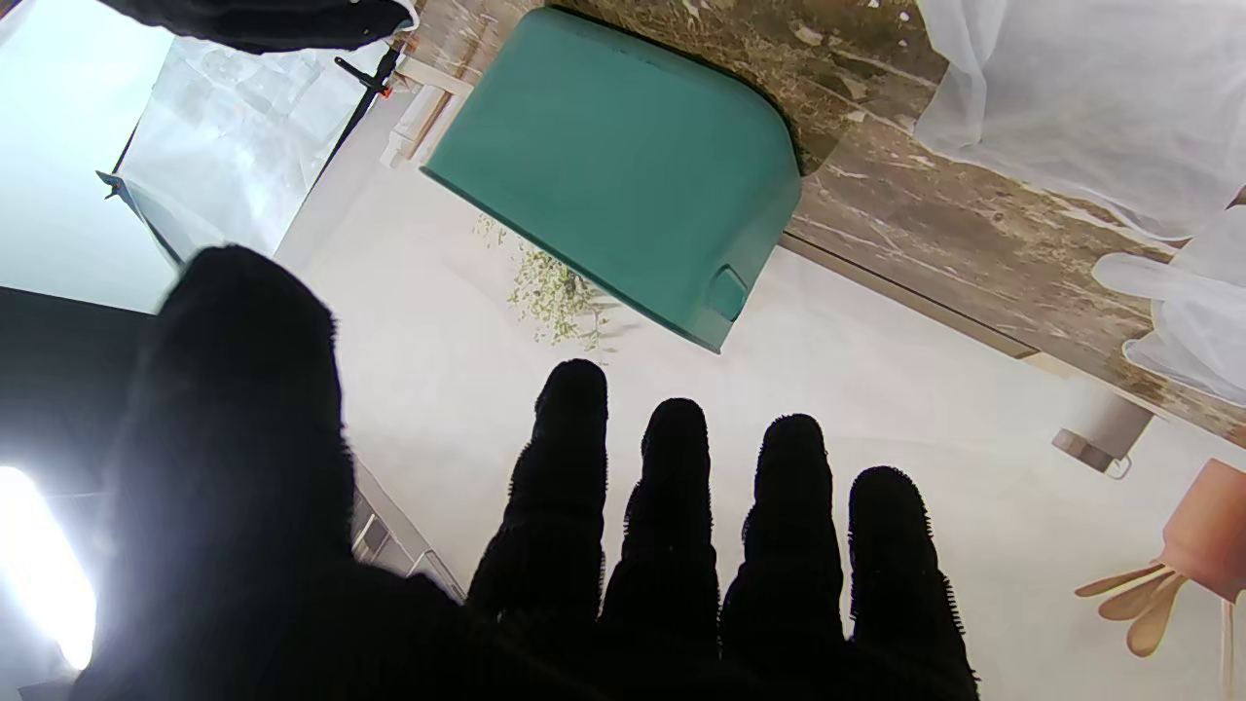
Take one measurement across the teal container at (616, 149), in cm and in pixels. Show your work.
Real size ≈ 14.0 cm
Edges: (568, 264), (697, 63)
Size in pixels = sqrt((697 - 568)^2 + (264 - 63)^2) = 239 px
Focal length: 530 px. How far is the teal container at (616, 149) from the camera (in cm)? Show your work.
Depth = focal length * real size / size in pixels = 530 * 14.0 / 239 = 31.0 cm
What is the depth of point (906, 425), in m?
0.558
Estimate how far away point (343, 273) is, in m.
1.055
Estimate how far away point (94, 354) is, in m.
2.728
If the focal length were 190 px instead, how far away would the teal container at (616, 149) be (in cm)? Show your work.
Depth = focal length * real size / size in pixels = 190 * 14.0 / 239 = 11.1 cm
